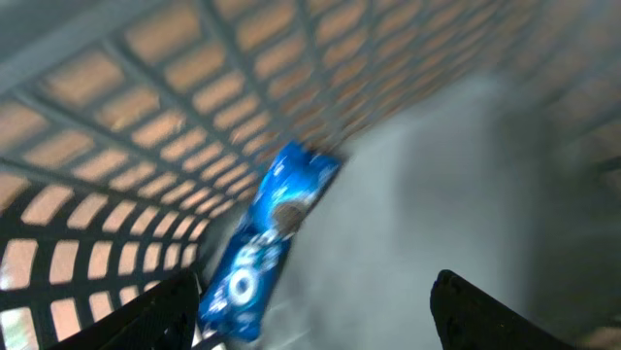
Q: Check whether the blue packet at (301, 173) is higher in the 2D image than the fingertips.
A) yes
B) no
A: A
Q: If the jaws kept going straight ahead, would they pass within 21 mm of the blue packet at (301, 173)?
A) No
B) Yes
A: A
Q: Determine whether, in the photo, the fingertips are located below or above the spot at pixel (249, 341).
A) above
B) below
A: A
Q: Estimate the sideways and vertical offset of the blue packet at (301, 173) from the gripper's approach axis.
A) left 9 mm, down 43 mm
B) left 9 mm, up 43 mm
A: A
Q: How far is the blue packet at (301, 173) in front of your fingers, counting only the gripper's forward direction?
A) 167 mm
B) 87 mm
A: A
